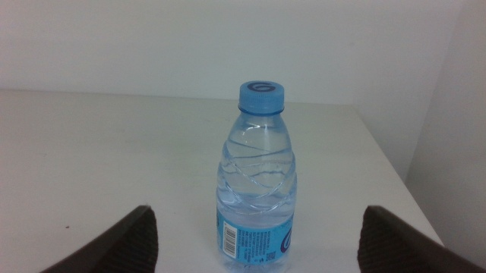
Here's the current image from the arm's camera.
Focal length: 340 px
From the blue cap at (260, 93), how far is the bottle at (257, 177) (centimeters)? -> 5.8 cm
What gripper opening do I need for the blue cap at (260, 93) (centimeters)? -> 3.0 cm
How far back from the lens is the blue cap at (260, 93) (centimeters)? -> 22.8 cm
